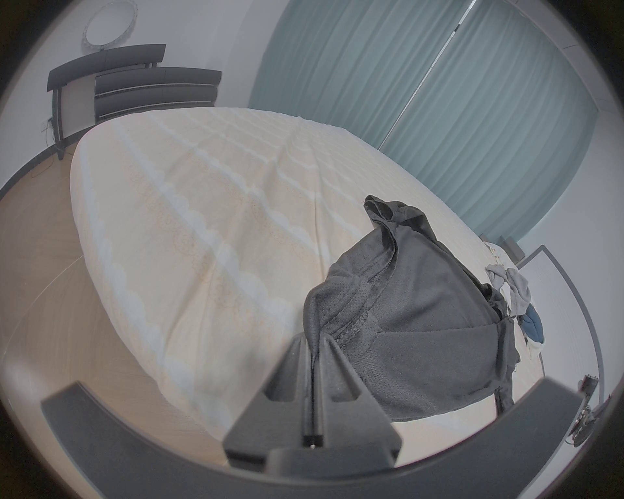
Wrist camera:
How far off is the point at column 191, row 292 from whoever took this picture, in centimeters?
9.1

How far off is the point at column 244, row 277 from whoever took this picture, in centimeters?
11.3

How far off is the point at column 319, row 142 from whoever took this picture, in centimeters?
44.6

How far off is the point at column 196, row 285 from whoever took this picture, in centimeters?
9.5

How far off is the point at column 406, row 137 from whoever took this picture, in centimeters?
115.7

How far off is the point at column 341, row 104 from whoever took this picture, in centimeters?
123.3

